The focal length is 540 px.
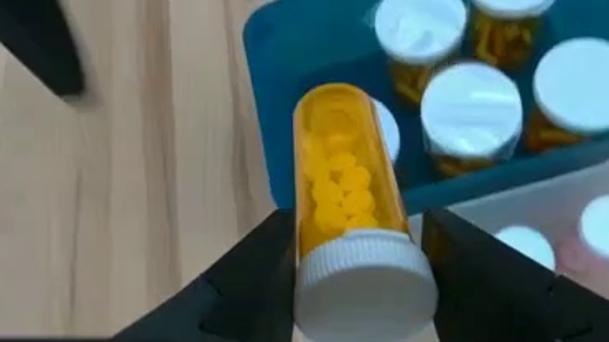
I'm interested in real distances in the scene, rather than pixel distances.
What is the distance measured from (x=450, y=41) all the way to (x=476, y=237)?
0.602ft

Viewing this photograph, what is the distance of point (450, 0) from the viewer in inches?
10.19

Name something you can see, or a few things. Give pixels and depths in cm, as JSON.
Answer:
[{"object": "teal plastic bin", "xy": [303, 43], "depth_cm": 31.0}]

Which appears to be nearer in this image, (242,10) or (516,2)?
(516,2)

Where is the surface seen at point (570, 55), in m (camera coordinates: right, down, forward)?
(0.120, -0.053, 0.236)

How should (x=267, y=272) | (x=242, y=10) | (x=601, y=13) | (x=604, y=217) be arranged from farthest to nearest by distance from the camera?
(x=242, y=10) > (x=601, y=13) > (x=604, y=217) > (x=267, y=272)

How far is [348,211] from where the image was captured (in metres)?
0.100

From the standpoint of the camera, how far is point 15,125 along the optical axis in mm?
386

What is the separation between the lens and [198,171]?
33.9 cm

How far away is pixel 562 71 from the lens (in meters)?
0.235

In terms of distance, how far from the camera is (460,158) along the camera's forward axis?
0.781ft

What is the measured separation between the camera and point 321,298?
91 millimetres

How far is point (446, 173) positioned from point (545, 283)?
193 mm

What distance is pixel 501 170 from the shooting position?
0.231m

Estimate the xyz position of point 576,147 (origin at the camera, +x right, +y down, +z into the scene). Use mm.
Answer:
(117, -10, 227)

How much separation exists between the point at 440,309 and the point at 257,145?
25.2 cm

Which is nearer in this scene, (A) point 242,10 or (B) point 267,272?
(B) point 267,272

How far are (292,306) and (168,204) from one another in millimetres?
258
